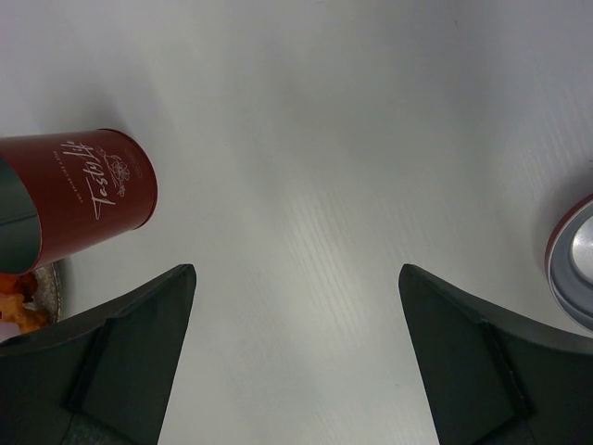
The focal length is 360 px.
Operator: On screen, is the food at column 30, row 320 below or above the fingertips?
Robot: Below
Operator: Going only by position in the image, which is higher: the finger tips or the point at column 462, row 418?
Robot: The finger tips
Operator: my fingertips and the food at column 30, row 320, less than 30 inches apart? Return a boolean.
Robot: True
